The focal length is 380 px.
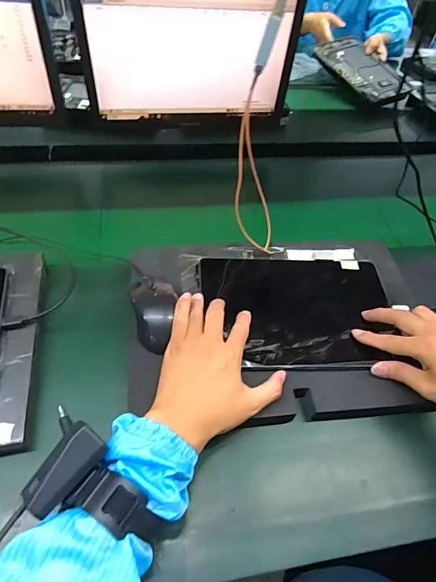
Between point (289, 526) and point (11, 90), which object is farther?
point (11, 90)

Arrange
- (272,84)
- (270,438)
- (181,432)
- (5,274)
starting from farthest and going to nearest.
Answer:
(272,84) > (5,274) > (270,438) > (181,432)

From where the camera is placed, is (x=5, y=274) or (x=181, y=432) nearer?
(x=181, y=432)

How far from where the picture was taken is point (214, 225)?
0.843 metres

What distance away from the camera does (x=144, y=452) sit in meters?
0.317

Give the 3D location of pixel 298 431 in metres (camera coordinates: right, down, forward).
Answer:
(0.092, 0.160, 0.437)

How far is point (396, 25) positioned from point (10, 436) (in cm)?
138.6

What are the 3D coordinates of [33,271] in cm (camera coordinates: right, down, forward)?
(-24.2, -2.6, 50.3)

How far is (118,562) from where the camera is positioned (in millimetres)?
286

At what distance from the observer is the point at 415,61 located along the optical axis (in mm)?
1180

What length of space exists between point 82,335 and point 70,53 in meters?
0.481

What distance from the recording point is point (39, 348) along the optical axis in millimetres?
453

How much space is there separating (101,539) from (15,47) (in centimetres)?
68.0

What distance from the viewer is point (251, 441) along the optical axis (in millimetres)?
434

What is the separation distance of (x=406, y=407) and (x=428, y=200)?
147.2 cm

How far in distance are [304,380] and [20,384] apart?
312 mm

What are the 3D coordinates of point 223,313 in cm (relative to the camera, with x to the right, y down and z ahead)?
(0.6, 2.6, 44.7)

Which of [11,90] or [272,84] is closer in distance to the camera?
[11,90]

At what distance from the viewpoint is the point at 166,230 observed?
0.831 metres

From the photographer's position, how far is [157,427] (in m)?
0.349

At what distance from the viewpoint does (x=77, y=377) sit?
44.9 cm

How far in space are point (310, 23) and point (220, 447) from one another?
1.170 m

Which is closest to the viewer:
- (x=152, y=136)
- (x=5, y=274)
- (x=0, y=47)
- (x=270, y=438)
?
(x=270, y=438)
